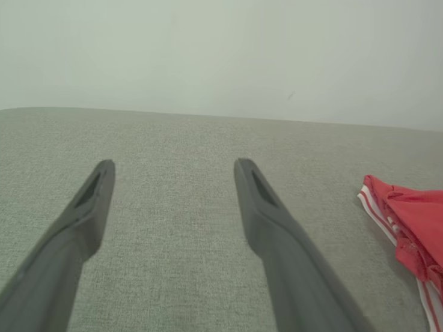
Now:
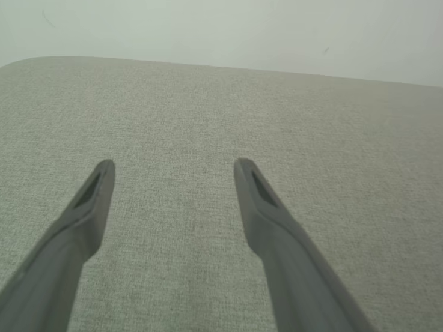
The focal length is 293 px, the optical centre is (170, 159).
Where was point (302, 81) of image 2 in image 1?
[270, 115]
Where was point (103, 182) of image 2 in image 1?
on the gripper
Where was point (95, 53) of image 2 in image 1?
[69, 93]
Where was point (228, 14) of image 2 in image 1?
[197, 52]
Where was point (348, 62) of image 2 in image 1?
[313, 91]
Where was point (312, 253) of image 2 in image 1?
on the gripper
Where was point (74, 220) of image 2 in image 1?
on the gripper
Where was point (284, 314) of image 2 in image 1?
on the gripper
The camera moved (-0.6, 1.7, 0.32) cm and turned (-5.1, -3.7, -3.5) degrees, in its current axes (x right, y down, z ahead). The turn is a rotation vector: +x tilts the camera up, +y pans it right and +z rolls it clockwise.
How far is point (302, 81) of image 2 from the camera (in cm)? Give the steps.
Match in image 1: (270, 115)
Lens distortion: small
With the camera's turn undone = (270, 115) rotated by (5.1, 3.7, 3.5) degrees = (297, 94)
Shift in y = 94 - 81 = 13 px
Pixels from centre = 94 - 159 = -65 px
Depth = (focal length × move down - pixels from centre × move ahead) / shift = (293 × 1.7 - (-65) × 0.32) / 13 = (498.1 - (-20.8)) / 13 = 518.9 / 13 = 39.9 cm
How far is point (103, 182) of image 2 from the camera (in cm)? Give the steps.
Match in image 1: it moves with the camera, so can't triangulate
Estimated depth ≈ 9.4 cm
